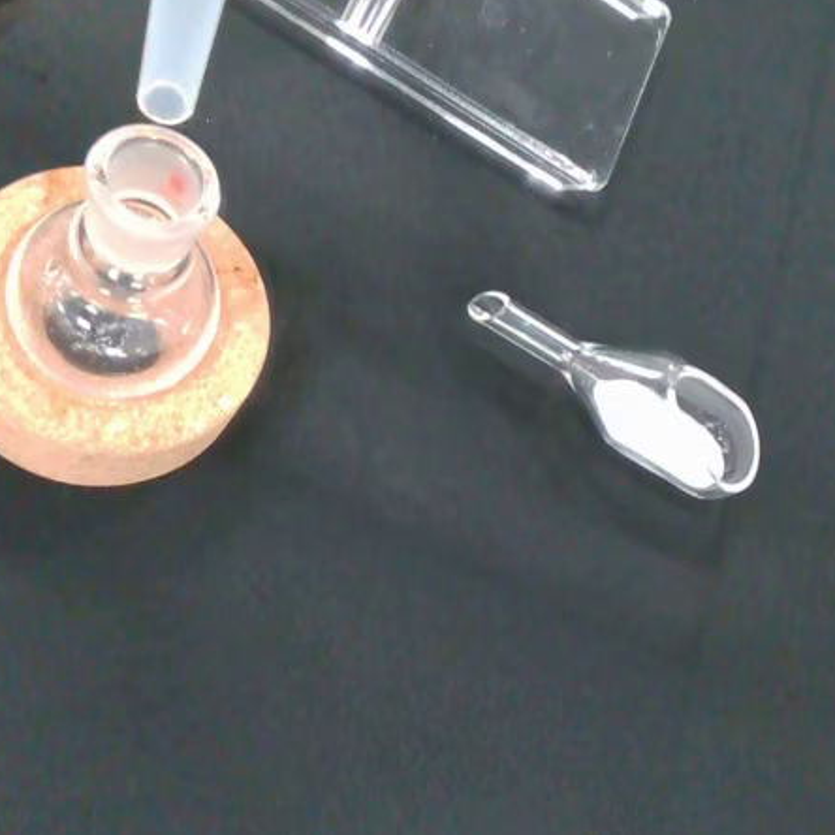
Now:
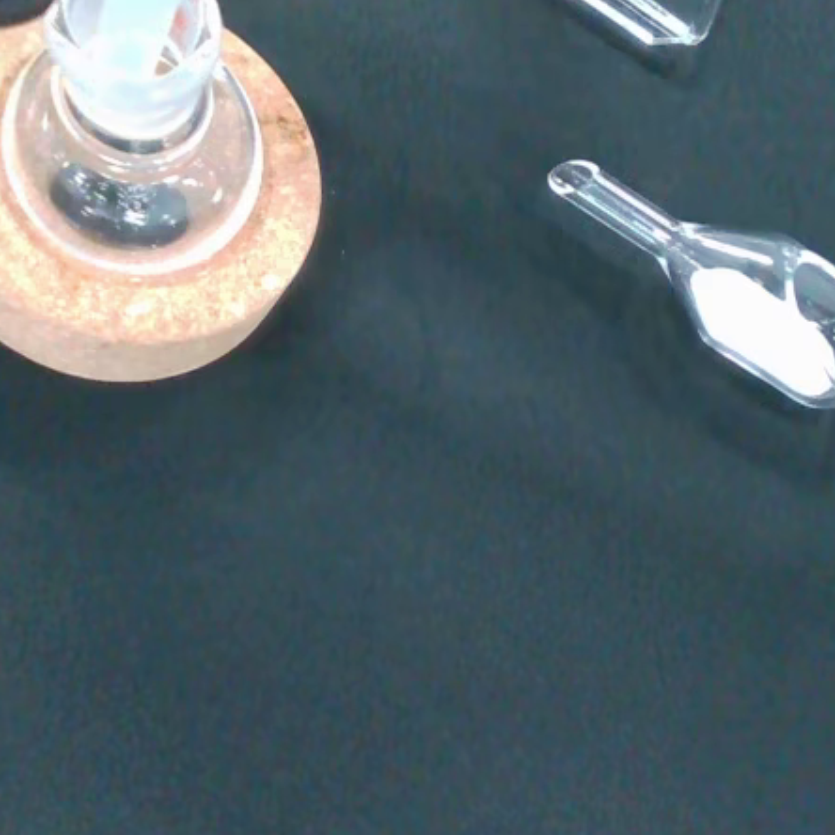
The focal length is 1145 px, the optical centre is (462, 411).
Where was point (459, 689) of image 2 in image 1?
[389, 746]
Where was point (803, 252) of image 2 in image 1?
[686, 368]
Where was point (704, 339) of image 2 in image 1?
[606, 441]
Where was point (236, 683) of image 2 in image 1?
[195, 741]
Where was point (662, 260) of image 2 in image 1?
[567, 374]
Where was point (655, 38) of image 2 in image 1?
[563, 185]
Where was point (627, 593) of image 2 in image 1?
[538, 661]
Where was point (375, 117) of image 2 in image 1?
[320, 258]
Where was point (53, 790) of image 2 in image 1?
[38, 832]
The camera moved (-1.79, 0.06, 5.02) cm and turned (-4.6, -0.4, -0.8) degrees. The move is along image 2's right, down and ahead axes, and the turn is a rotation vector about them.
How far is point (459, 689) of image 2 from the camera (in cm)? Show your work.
Match in image 1: (389, 746)
Lens distortion: small
With the camera's turn undone = (389, 746) rotated by (4.6, 0.4, 0.8) degrees = (394, 647)
Parallax in x = 394 - 459 = -65 px
Pixels from centre = 394 - 462 = -68 px
Depth = (focal length × move right - pixels from centre × move ahead) / parallax = (1145 × (-1.79) - (-68) × 5.02) / (-65) = (-2049.55 - (-341.36)) / (-65) = -1708.19 / (-65) = 26.3 cm
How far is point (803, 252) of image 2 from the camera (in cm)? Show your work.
Match in image 1: (686, 368)
Lens distortion: small
With the camera's turn undone = (686, 368) rotated by (4.6, 0.4, 0.8) degrees = (697, 279)
Parallax in x = 697 - 803 = -106 px
Pixels from centre = 697 - 462 = 235 px
Depth = (focal length × move right - pixels from centre × move ahead) / parallax = (1145 × (-1.79) - 235 × 5.02) / (-106) = (-2049.55 - 1179.7) / (-106) = -3229.25 / (-106) = 30.5 cm
